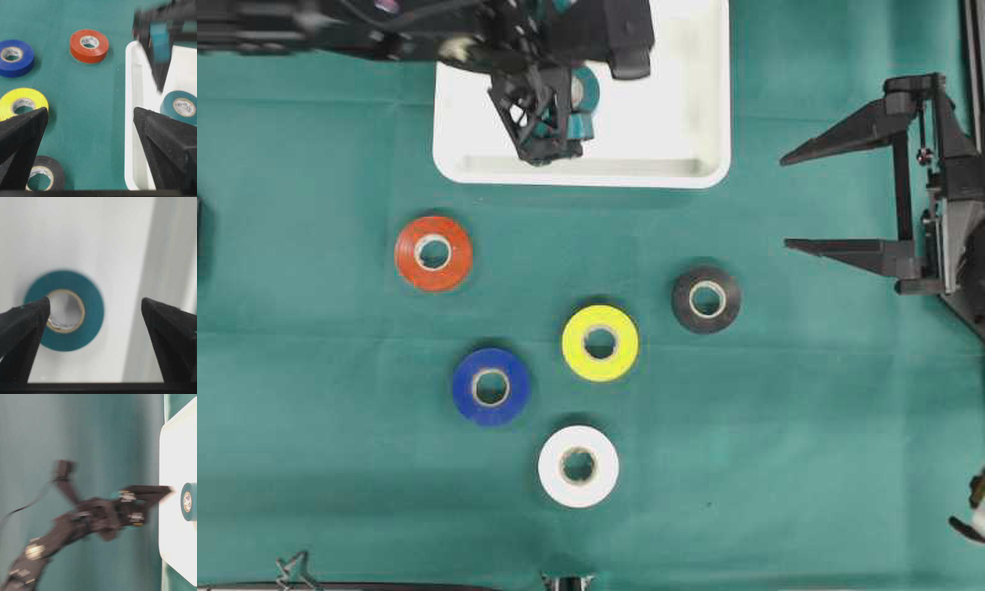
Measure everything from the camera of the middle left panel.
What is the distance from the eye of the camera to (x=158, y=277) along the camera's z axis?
0.24 m

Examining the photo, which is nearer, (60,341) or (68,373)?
(60,341)

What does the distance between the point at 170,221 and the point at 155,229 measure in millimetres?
14

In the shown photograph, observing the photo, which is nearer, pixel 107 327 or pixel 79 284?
pixel 79 284

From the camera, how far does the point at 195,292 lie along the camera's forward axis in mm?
200

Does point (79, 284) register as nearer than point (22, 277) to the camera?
Yes

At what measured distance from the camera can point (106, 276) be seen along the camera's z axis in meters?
0.24

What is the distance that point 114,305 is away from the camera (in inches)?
9.57

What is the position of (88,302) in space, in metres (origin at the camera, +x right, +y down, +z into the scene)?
(-0.008, 0.006, 0.223)

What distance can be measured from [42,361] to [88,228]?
5.26 inches

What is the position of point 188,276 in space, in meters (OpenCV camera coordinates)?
(0.068, -0.015, 0.198)

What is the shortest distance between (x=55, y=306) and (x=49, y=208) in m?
0.09

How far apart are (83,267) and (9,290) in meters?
0.07

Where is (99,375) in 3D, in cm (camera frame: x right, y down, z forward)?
(0.1, 7.7, 25.2)

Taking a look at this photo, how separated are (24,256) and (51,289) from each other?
0.05 meters

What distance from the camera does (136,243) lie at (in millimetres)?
234

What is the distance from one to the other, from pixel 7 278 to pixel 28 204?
7.2 centimetres

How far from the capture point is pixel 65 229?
23.6 centimetres

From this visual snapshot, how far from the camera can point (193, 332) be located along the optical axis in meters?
0.10

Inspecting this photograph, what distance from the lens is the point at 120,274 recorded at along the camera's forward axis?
239 mm

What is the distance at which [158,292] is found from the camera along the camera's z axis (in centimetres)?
23.5
